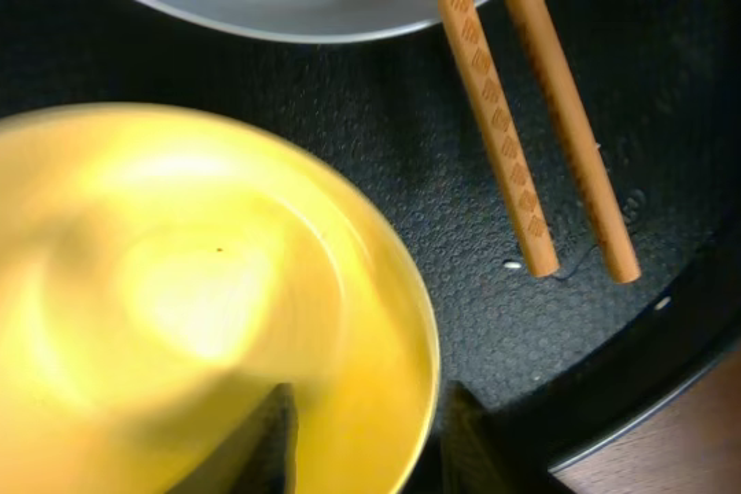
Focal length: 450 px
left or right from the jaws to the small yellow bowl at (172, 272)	left
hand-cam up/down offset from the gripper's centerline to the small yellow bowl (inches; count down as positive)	-0.4
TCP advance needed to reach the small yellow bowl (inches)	1.5
